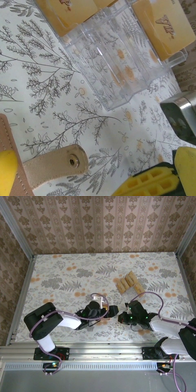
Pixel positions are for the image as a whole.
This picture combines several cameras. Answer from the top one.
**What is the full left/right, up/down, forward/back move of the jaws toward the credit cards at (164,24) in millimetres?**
right 93, up 68, forward 161

